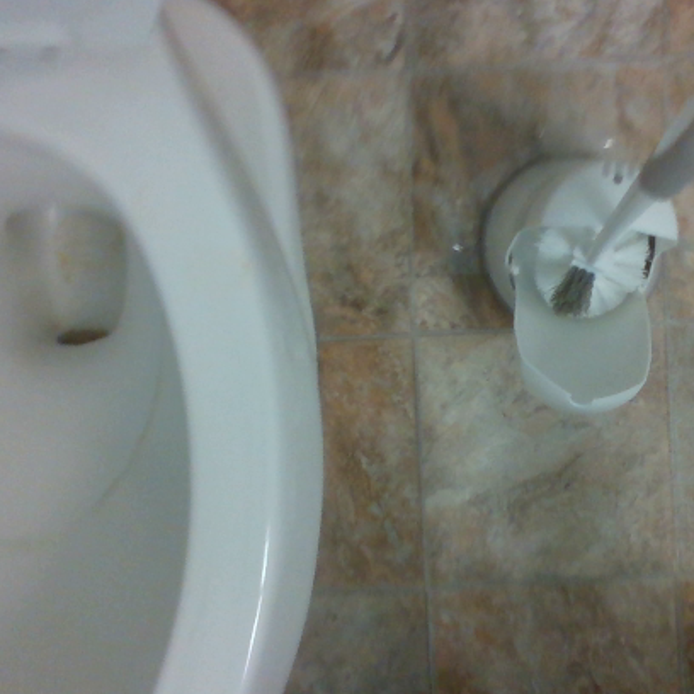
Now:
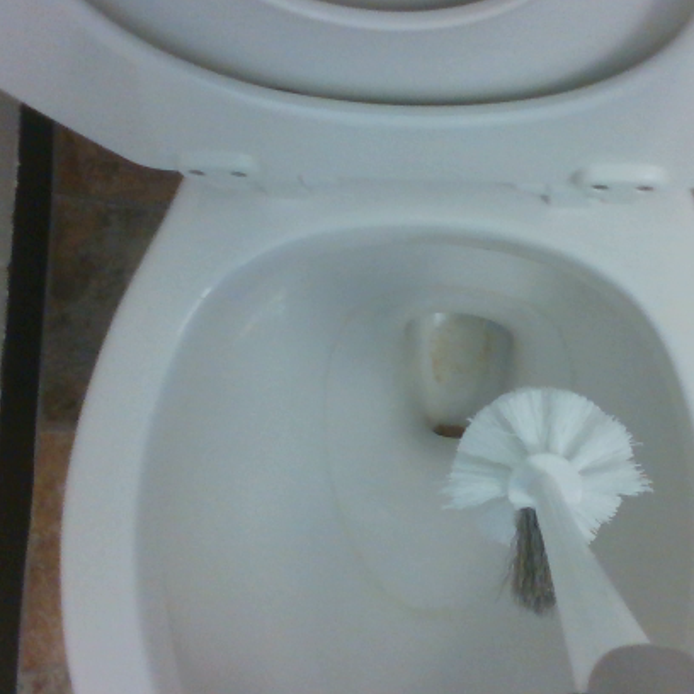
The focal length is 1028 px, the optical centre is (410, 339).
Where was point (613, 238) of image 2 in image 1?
[72, 125]
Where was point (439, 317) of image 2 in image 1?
[53, 209]
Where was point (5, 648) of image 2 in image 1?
out of view
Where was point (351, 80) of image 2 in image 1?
out of view
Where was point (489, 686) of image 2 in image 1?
[76, 607]
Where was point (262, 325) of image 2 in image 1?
out of view
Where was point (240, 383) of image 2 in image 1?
out of view
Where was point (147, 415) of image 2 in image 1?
out of view
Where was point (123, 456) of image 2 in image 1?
out of view
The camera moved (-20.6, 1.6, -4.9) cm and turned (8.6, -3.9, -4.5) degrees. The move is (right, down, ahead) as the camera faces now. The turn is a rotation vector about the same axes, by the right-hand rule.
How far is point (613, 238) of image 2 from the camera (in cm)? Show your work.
Match in image 1: (72, 125)
Lens distortion: small
Without the rotation = (72, 125) rotated by (-8.6, 3.9, 4.5) degrees = (165, 263)
Parallax in x = 165 − 613 = -448 px
Pixels from centre = 165 − 410 = -245 px
Depth = (focal length × move right − pixels from centre × move ahead) ÷ parallax = (1028 × (-20.6) − (-245) × (-4.9)) ÷ (-448) = (-21176.8 − 1200.5) ÷ (-448) = -22377.3 ÷ (-448) = 49.9 cm
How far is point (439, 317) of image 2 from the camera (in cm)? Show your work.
Match in image 1: (53, 209)
Lens distortion: small
Without the rotation = (53, 209) rotated by (-8.6, 3.9, 4.5) degrees = (138, 341)
Parallax in x = 138 − 439 = -301 px
Pixels from centre = 138 − 410 = -272 px
Depth = (focal length × move right − pixels from centre × move ahead) ÷ parallax = (1028 × (-20.6) − (-272) × (-4.9)) ÷ (-301) = (-21176.8 − 1332.8) ÷ (-301) = -22509.6 ÷ (-301) = 74.8 cm
